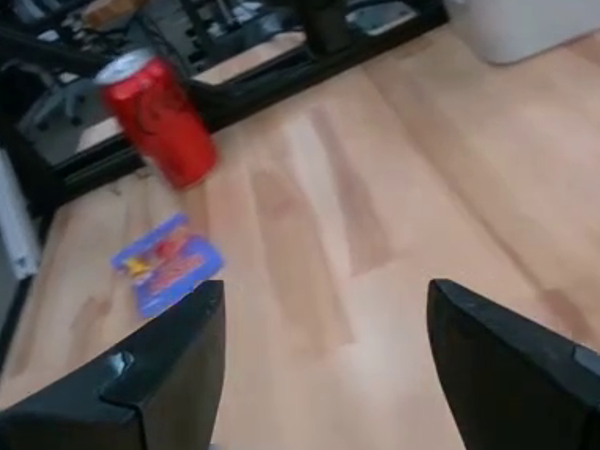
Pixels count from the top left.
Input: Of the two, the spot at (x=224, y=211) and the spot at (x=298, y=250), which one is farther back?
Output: spot at (x=224, y=211)
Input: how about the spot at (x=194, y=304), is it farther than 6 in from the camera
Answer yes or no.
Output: no
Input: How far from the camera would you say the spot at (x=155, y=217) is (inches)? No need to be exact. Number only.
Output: 19
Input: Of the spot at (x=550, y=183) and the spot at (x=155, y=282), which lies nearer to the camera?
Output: spot at (x=550, y=183)
